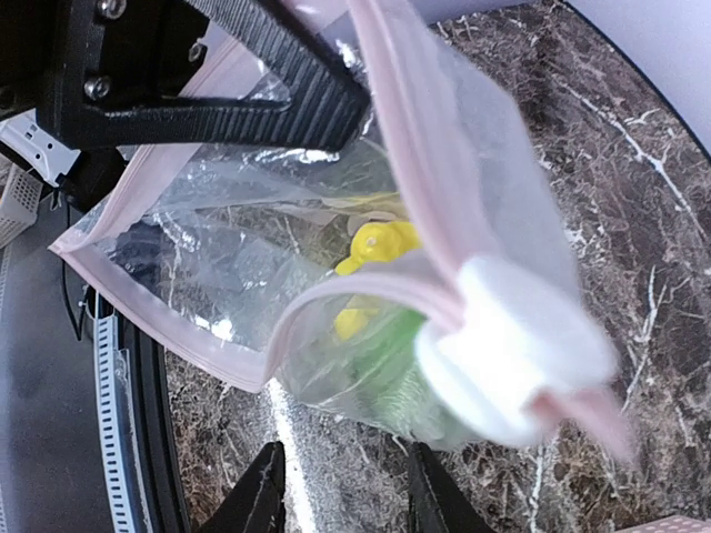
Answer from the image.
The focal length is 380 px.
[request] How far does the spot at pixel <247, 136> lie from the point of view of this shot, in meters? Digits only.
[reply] 0.079
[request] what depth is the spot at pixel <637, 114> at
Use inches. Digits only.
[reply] 13.9
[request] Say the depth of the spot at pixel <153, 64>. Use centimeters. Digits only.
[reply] 8.5
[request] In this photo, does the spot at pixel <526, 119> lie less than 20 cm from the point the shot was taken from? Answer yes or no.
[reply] No.
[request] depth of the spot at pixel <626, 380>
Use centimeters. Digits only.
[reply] 26.7
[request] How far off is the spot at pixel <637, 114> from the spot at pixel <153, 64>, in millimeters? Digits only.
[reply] 513
